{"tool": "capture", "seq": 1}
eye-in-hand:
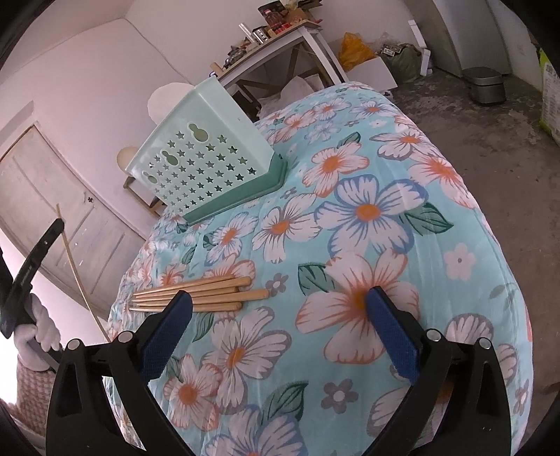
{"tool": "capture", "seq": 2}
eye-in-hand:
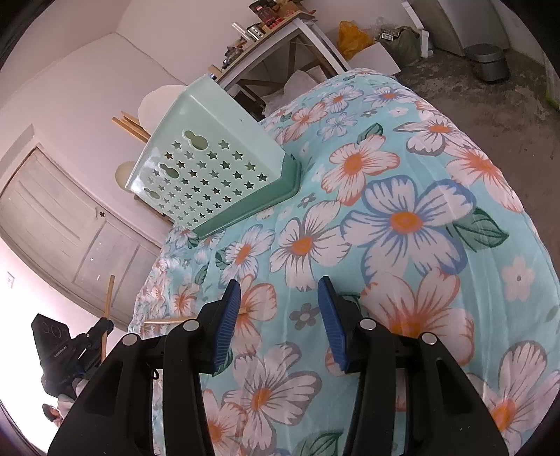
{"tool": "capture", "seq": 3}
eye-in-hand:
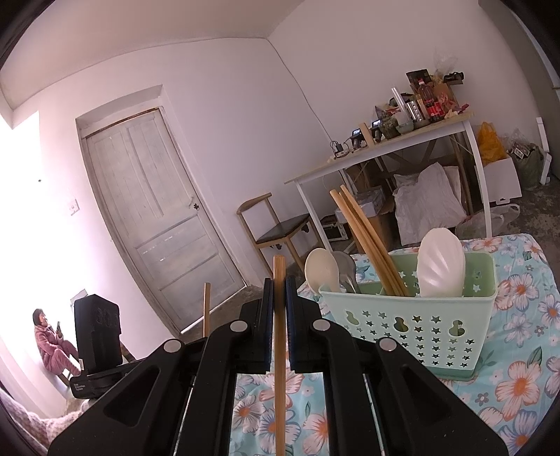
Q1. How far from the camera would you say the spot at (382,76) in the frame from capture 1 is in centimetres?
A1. Roughly 116.2cm

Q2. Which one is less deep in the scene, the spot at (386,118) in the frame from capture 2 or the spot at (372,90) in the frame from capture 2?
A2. The spot at (386,118) in the frame from capture 2

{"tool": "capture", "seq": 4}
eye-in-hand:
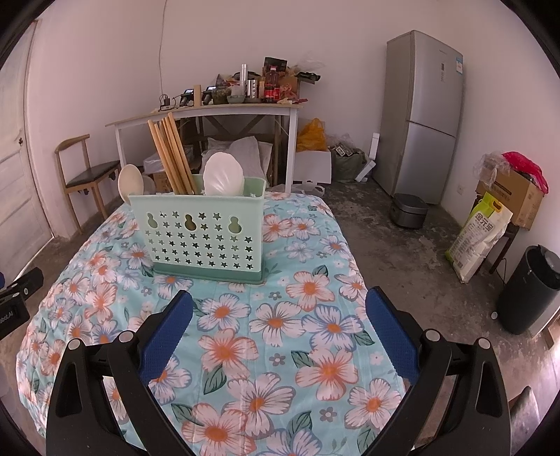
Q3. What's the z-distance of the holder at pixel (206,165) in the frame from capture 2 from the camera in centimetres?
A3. Roughly 19.3cm

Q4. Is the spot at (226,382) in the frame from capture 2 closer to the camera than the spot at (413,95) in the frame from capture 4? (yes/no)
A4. Yes

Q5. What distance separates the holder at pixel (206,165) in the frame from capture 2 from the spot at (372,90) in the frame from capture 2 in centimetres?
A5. Roughly 21.2cm

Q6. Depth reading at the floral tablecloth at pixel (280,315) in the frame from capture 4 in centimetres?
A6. Roughly 25.6cm

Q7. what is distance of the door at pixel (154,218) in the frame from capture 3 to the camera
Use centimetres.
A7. Roughly 158.6cm

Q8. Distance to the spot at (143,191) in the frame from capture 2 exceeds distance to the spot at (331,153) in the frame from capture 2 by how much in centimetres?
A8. Roughly 5.6cm

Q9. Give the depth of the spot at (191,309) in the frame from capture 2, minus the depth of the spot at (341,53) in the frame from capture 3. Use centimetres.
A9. -144.7cm

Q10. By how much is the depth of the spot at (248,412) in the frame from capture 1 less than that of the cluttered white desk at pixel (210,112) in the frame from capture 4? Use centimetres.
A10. 82.2cm

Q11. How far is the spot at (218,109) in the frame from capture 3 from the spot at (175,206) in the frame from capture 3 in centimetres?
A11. Roughly 97.0cm

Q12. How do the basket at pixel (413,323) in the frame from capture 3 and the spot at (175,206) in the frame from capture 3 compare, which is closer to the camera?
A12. The basket at pixel (413,323) in the frame from capture 3

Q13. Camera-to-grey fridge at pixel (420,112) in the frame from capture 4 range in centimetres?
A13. Roughly 127.5cm

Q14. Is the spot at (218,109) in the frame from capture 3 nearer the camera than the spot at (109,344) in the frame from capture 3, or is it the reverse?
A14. The spot at (109,344) in the frame from capture 3

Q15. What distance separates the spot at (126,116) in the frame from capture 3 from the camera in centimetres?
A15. Roughly 139.6cm

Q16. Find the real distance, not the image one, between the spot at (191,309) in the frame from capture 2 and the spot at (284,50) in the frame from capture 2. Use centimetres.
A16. Roughly 204.9cm

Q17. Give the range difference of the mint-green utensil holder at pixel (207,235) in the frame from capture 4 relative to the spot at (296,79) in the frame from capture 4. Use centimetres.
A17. Roughly -127.3cm

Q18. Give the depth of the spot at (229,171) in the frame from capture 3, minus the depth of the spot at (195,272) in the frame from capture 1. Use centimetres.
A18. 152.8cm

